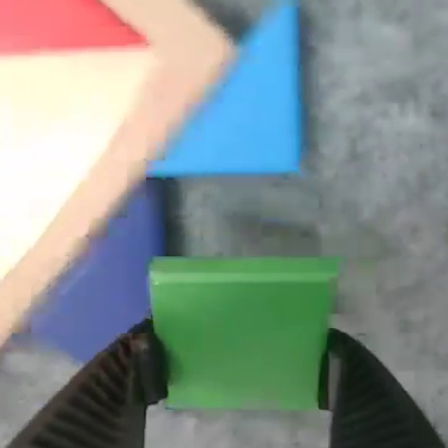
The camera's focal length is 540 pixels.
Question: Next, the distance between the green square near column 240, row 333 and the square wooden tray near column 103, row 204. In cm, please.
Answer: 3.9 centimetres

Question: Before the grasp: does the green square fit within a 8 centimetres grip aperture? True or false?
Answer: True

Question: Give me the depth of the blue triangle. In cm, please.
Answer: 10.6 centimetres

